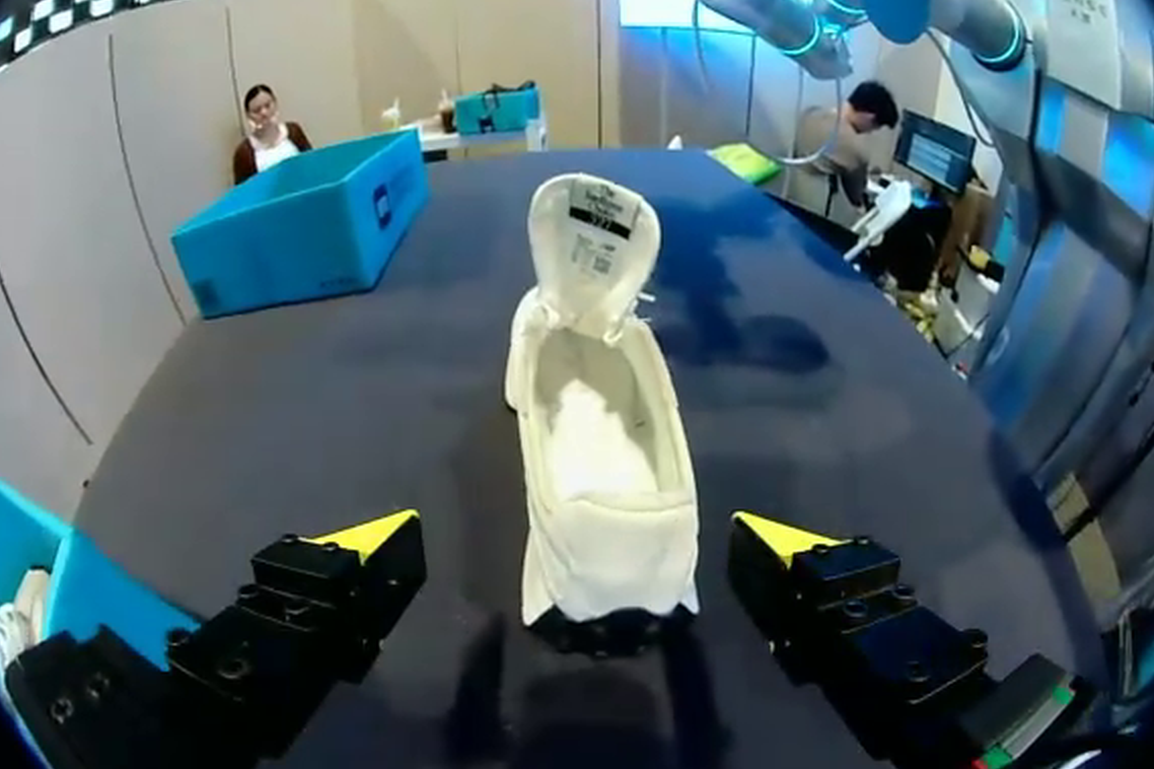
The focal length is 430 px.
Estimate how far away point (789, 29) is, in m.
0.402
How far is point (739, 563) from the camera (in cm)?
9.2
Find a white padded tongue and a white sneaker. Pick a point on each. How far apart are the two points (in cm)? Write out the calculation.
White padded tongue: at (593, 230), depth ~ 21.8 cm
White sneaker: at (611, 504), depth ~ 12.9 cm
Gap in the image plane ~ 11.2 cm
Depth gap = 21.8 - 12.9 = 8.9 cm
Straight-line distance = sqrt(gap in the image plane**2 + depth gap**2) = sqrt(11.2**2 + 8.9**2) = 14.3 cm
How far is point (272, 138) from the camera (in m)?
1.504
